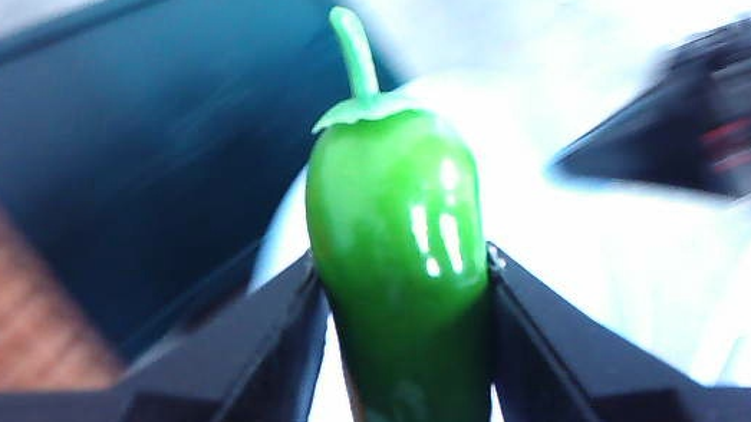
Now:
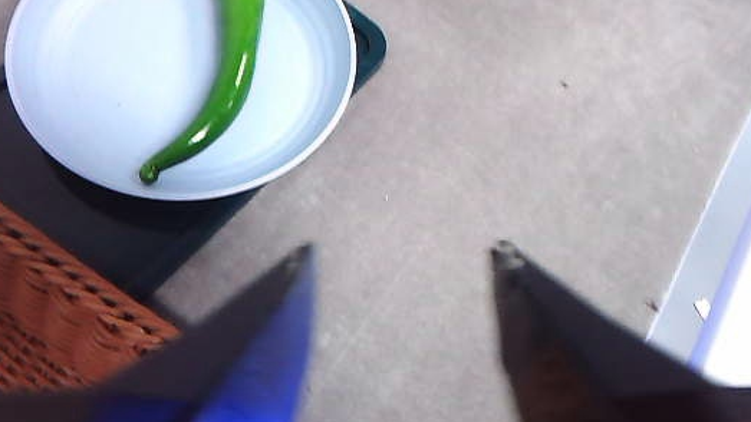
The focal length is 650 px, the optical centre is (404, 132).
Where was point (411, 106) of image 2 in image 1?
hidden
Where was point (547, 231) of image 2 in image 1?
hidden
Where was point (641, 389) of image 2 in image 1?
on the gripper
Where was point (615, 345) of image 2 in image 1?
on the gripper
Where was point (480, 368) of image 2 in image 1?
out of view
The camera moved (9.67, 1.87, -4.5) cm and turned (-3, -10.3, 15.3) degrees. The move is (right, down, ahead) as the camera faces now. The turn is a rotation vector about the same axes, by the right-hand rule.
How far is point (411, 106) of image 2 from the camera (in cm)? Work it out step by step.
In image 1: hidden, so can't triangulate
Estimated depth: about 43.8 cm
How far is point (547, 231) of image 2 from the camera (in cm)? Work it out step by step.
In image 1: hidden, so can't triangulate
Estimated depth: about 41.5 cm
